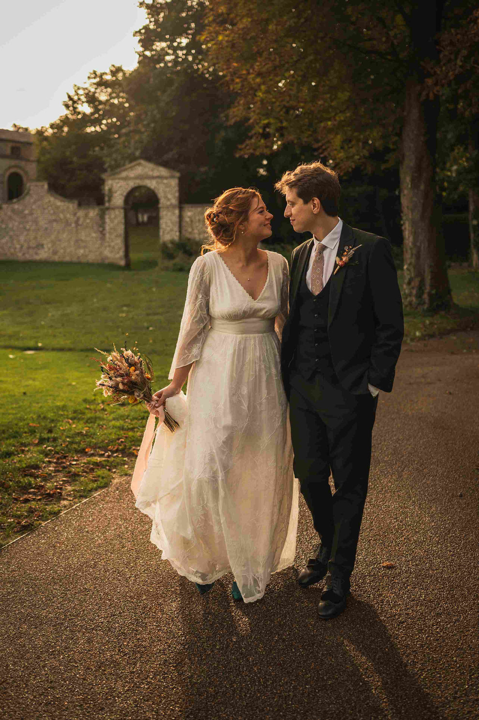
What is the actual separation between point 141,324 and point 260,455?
11.2 meters

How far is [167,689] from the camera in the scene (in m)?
2.90

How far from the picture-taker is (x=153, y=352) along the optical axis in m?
11.3

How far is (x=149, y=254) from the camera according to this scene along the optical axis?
38.9 metres

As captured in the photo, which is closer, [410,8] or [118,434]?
[118,434]

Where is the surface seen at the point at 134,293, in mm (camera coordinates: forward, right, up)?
(20188, -3221, 2021)

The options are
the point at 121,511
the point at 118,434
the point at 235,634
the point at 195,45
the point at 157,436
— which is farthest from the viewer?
the point at 195,45

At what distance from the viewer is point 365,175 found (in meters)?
31.4

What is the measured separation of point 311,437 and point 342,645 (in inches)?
41.5

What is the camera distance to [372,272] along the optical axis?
3.44 metres

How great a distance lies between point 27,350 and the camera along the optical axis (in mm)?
12305

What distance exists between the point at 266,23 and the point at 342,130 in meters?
3.33

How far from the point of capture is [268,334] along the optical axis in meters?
3.82

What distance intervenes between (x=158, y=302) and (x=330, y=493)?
14.7 meters

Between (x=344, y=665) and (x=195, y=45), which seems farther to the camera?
(x=195, y=45)

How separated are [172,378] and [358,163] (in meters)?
17.2

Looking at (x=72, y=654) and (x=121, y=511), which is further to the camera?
(x=121, y=511)

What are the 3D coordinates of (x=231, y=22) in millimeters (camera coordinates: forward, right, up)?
(17797, -215, 9106)

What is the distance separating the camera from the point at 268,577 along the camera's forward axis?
361 cm

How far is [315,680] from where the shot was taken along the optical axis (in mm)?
2936

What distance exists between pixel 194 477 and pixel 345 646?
3.79ft

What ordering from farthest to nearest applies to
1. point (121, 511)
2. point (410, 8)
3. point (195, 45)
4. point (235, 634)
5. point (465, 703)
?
point (195, 45)
point (410, 8)
point (121, 511)
point (235, 634)
point (465, 703)

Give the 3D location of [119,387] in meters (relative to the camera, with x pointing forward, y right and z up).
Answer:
(3.71, -0.67, -0.15)
